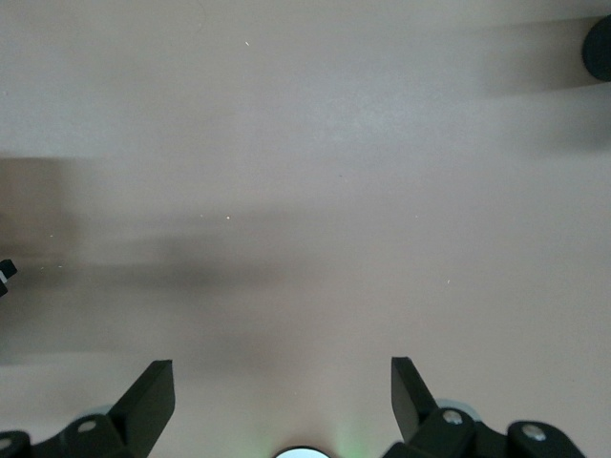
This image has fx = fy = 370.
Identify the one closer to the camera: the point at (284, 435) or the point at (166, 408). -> point at (166, 408)
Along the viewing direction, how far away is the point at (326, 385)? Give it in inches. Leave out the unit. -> 26.8
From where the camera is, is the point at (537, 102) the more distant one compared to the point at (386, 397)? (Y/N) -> N
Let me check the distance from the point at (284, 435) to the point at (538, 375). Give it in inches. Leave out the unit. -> 19.0
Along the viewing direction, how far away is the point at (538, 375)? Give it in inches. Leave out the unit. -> 26.2
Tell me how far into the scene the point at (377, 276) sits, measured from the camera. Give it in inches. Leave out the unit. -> 25.0
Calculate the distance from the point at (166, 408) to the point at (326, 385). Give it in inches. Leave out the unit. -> 23.1
